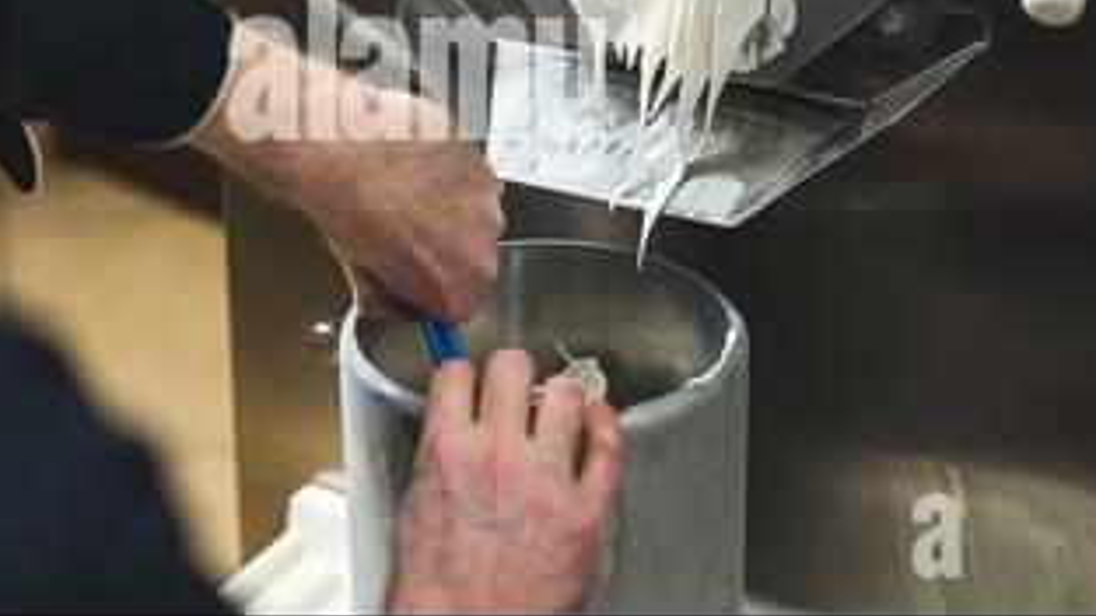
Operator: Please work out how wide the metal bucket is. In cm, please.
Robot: Approximately 19 cm
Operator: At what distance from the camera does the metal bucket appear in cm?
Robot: Approximately 160 cm
